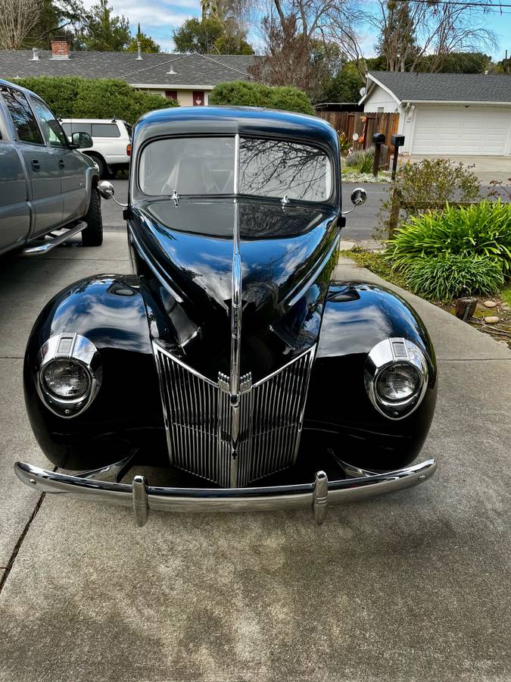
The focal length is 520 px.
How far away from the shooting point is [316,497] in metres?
1.94

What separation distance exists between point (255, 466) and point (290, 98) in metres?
20.9

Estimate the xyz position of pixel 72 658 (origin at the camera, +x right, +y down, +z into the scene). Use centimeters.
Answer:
(-64, 110, 181)

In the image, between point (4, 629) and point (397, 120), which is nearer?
point (4, 629)

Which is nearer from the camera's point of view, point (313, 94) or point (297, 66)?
point (297, 66)

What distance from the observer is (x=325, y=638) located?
1.92 meters

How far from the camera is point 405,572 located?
2.22m

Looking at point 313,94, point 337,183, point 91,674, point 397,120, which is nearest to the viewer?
point 91,674

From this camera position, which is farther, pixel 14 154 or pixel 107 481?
pixel 14 154

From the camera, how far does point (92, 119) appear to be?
16328mm

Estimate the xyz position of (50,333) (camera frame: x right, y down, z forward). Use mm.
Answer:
(-860, -33, 2189)

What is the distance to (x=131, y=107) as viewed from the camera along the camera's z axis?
19312 millimetres

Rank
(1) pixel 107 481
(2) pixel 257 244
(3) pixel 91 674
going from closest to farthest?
(3) pixel 91 674
(1) pixel 107 481
(2) pixel 257 244

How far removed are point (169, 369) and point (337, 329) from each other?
0.75 meters

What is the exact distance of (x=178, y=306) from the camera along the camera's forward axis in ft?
7.41

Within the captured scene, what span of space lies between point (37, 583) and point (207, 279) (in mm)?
1413

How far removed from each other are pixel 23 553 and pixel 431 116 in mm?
30713

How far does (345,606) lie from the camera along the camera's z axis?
2057mm

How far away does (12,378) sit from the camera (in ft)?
12.1

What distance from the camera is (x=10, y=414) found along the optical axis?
324cm

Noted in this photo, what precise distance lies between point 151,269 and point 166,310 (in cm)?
42

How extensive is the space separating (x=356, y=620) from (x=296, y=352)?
1051 mm

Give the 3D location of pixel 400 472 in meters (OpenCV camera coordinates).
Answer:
(0.58, 0.53, 2.09)
